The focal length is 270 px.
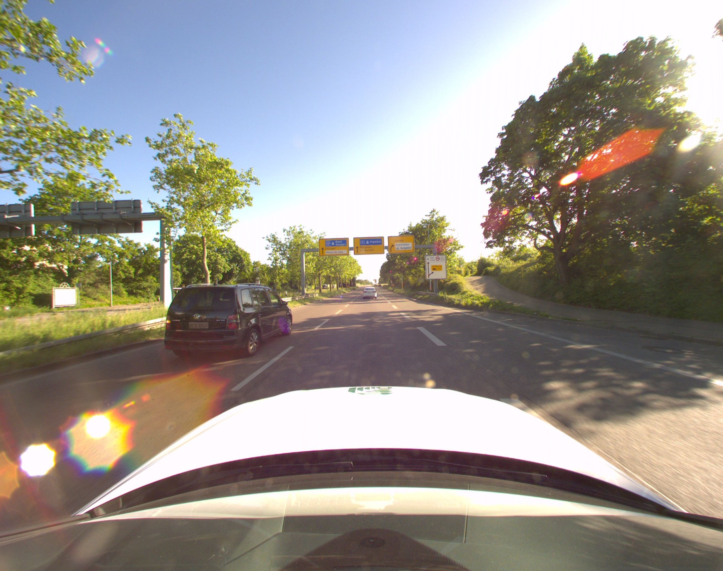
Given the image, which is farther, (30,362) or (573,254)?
(573,254)

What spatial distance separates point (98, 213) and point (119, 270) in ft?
97.0

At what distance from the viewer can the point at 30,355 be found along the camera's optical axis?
5224mm

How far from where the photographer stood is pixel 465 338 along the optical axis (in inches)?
316

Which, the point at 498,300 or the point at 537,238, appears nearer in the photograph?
the point at 498,300

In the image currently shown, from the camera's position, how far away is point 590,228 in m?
16.4

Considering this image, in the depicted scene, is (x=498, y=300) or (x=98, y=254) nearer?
(x=498, y=300)

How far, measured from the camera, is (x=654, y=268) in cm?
1156

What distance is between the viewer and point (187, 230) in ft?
54.2

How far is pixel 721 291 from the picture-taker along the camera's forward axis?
31.0 ft

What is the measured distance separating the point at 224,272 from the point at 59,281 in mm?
31700

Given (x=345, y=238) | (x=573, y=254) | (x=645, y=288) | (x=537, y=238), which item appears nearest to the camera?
(x=645, y=288)

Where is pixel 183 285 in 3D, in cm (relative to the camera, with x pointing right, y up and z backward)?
(-380, -2, -560)

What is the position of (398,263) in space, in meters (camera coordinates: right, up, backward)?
(7.37, 4.70, -62.64)

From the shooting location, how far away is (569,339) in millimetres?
7637

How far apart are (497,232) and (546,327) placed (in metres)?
9.35

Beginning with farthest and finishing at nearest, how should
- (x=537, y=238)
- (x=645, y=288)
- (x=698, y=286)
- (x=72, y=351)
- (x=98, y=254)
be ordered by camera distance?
(x=98, y=254) → (x=537, y=238) → (x=645, y=288) → (x=698, y=286) → (x=72, y=351)

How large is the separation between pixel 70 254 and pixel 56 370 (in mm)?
42169

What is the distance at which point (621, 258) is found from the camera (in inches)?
503

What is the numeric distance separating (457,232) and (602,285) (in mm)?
21835

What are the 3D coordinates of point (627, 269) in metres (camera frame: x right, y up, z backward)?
(12.26, 0.68, -12.69)

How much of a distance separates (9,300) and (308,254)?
29998mm

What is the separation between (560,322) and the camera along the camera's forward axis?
11.1 meters
